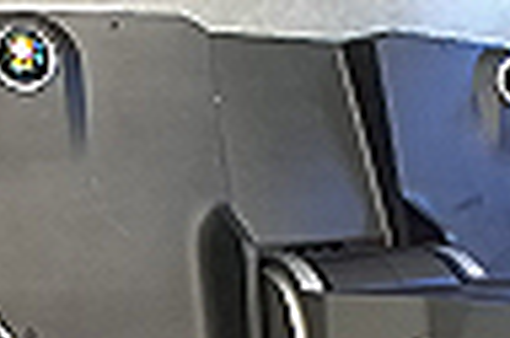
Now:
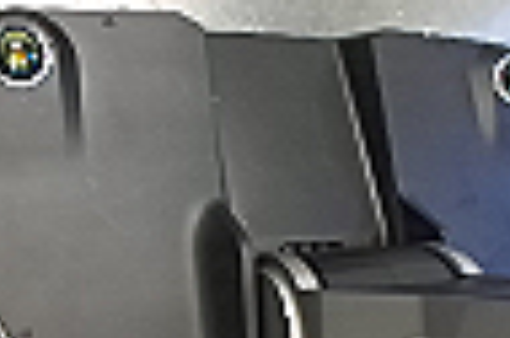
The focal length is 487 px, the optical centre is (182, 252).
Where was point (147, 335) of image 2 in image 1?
[151, 337]
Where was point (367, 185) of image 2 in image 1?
[372, 189]
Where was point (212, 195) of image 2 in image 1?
[217, 198]
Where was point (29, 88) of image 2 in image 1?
[34, 92]
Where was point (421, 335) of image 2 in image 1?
[427, 335]
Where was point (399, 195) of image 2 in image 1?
[404, 199]
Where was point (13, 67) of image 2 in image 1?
[18, 71]
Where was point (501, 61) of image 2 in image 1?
[507, 61]
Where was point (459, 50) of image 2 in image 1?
[464, 52]
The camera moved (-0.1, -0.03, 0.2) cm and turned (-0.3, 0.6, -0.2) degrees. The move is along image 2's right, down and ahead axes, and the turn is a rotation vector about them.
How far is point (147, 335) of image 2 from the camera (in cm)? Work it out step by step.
In image 1: (151, 337)
Lens distortion: small
With the camera's turn undone = (151, 337) rotated by (0.3, -0.6, 0.2) degrees = (146, 334)
Shift in x = 146 - 147 = -1 px, too small to triangulate
Depth by eye: about 41.2 cm
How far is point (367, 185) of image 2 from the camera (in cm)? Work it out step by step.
In image 1: (372, 189)
Lens distortion: small
With the camera's turn undone = (372, 189) rotated by (0.3, -0.6, 0.2) degrees = (366, 187)
Shift in y = 187 - 185 = 2 px, too small to triangulate
Depth by eye: about 53.7 cm
